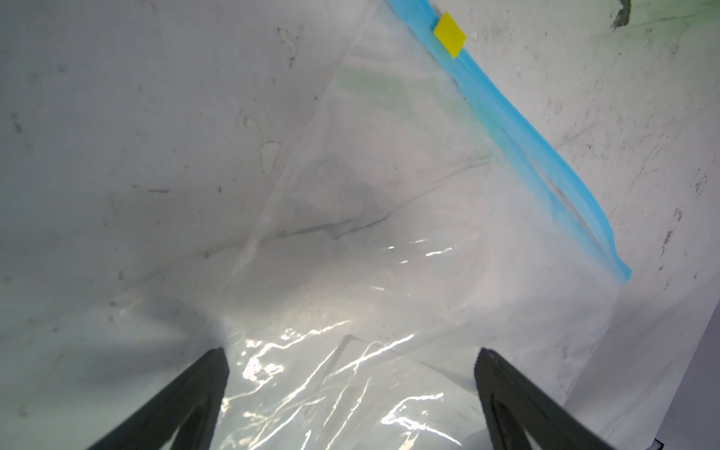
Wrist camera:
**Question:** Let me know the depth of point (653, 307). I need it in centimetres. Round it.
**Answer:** It's about 30 centimetres away.

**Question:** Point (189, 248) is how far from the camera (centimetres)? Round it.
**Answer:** Roughly 9 centimetres.

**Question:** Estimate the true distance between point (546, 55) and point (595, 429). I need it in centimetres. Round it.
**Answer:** ~42 centimetres

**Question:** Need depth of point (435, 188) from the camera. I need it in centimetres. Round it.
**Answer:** That's 13 centimetres.

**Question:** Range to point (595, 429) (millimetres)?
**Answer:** It's 316 millimetres away.

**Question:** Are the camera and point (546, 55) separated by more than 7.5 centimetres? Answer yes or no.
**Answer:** Yes

